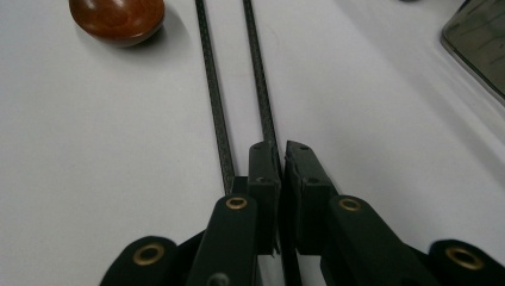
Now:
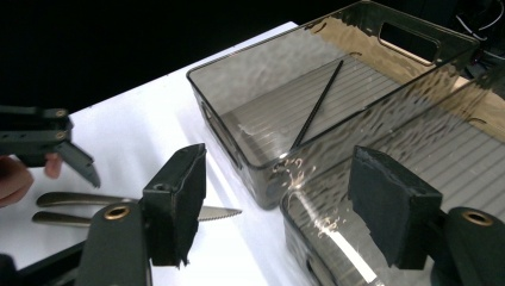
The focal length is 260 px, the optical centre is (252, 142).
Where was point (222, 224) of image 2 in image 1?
out of view
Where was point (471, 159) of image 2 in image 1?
out of view
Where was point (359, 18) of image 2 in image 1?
out of view
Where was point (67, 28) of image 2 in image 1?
out of view
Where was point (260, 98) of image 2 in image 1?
out of view
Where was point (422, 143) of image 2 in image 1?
out of view
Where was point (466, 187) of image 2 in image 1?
out of view
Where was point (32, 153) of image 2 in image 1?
moved
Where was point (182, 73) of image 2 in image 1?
out of view
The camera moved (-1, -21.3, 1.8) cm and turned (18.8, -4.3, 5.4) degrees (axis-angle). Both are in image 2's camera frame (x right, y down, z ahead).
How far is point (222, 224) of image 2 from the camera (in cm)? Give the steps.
Same point in image 1: out of view, so can't triangulate
Estimated depth ≈ 24.7 cm
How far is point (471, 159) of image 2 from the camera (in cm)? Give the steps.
Same point in image 1: out of view, so can't triangulate
Estimated depth ≈ 25.1 cm
